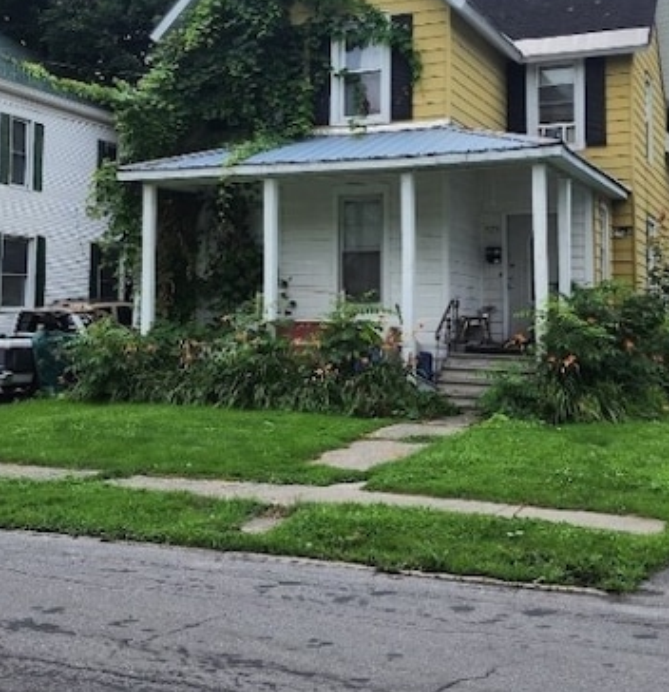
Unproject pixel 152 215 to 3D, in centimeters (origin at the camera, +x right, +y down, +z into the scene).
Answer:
(-303, -217, 1783)

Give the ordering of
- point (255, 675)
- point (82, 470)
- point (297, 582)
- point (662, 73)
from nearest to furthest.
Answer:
1. point (255, 675)
2. point (297, 582)
3. point (82, 470)
4. point (662, 73)

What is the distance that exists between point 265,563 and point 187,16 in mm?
14461

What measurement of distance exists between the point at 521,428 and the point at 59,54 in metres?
26.9

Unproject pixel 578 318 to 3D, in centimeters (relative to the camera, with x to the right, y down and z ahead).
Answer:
(324, -38, 1448)

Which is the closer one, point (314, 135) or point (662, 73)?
point (314, 135)

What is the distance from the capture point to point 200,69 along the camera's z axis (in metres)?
19.0

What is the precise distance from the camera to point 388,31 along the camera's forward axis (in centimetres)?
1797

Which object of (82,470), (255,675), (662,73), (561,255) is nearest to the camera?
(255,675)

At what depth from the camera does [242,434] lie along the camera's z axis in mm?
12397

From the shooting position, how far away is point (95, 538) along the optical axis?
8003 mm

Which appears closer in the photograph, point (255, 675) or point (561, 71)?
point (255, 675)

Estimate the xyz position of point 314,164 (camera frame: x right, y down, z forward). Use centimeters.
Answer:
(-30, -272, 1604)

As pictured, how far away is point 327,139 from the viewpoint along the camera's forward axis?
712 inches

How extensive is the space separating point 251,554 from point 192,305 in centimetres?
1211

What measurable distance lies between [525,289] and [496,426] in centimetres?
646

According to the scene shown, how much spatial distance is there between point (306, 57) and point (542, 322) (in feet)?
22.6

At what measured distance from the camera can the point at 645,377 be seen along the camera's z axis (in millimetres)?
14685

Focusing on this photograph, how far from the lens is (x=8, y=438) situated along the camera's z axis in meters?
12.2

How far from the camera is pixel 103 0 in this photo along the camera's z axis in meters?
33.9

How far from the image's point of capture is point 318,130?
18632mm

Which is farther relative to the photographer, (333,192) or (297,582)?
(333,192)

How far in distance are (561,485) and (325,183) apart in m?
9.91
